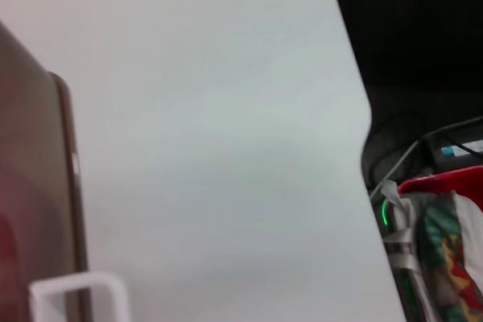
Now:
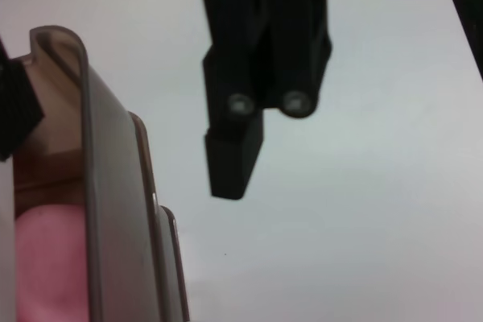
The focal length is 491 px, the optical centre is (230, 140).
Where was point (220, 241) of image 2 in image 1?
[100, 217]
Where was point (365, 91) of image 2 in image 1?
[243, 66]
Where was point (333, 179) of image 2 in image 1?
[211, 152]
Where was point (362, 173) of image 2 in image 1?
[238, 146]
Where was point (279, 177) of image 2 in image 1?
[159, 153]
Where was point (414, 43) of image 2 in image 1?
[291, 18]
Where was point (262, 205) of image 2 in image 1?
[141, 181]
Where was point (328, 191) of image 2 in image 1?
[206, 164]
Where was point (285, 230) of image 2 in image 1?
[163, 204]
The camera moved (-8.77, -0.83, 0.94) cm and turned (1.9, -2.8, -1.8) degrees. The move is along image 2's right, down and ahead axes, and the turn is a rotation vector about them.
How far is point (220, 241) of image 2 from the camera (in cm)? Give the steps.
Match in image 1: (100, 217)
Lens distortion: small
Without the rotation = (100, 217) rotated by (-1.9, 2.8, 1.8) degrees = (122, 229)
Disparity in x = 122 - 220 = -98 px
Pixels from centre = 122 - 230 = -108 px
Depth = (focal length × move right - pixels from centre × move ahead) / disparity = (491 × (-8.77) - (-108) × 0.94) / (-98) = (-4306.07 - (-101.52)) / (-98) = -4204.55 / (-98) = 42.9 cm
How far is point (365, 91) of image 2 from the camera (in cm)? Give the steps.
Match in image 1: (243, 66)
Lens distortion: small
Without the rotation = (243, 66) rotated by (-1.9, 2.8, 1.8) degrees = (269, 83)
Disparity in x = 269 - 365 = -96 px
Pixels from centre = 269 - 230 = 39 px
Depth = (focal length × move right - pixels from centre × move ahead) / disparity = (491 × (-8.77) - 39 × 0.94) / (-96) = (-4306.07 - 36.66) / (-96) = -4342.73 / (-96) = 45.2 cm
